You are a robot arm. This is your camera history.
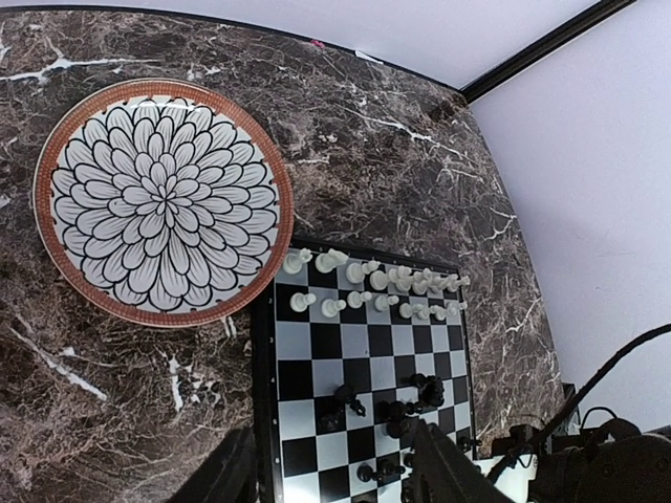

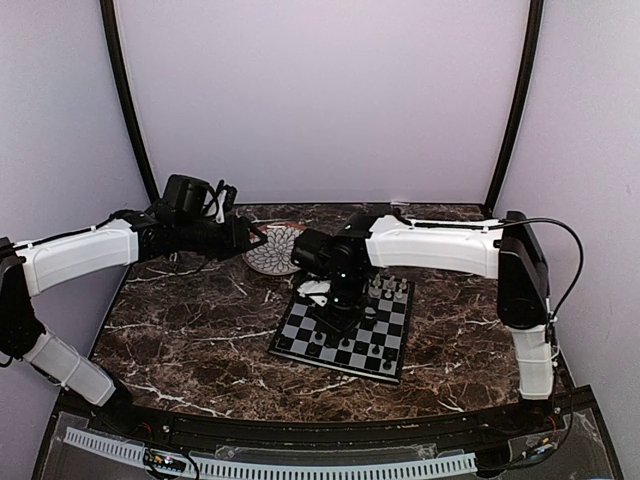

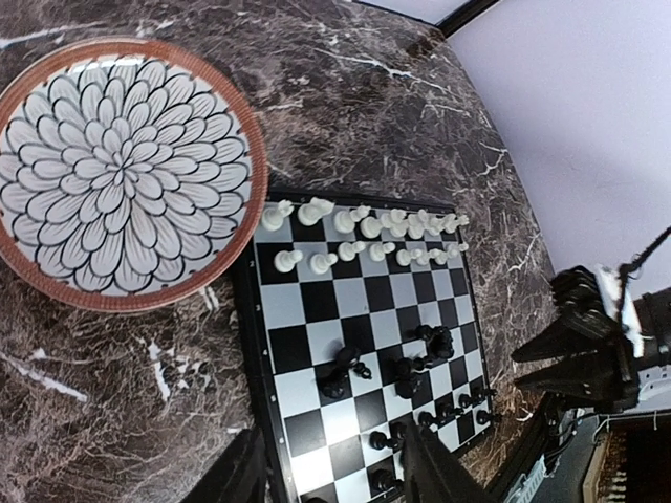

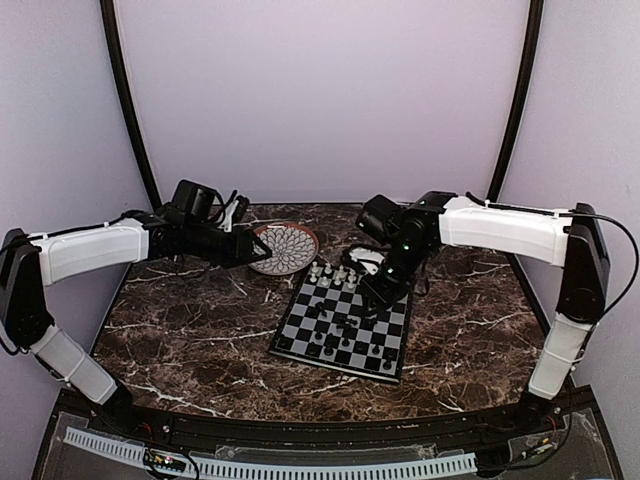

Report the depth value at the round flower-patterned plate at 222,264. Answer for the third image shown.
About 220 mm
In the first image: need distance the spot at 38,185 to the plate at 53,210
About 21 mm
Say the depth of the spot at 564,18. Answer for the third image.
About 500 mm
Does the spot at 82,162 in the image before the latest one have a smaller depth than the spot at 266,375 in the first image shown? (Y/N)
Y
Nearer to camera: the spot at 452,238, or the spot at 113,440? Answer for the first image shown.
The spot at 113,440
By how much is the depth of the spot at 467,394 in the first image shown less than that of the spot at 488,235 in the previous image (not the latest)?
94 mm
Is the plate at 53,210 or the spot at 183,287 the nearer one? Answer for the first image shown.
The plate at 53,210
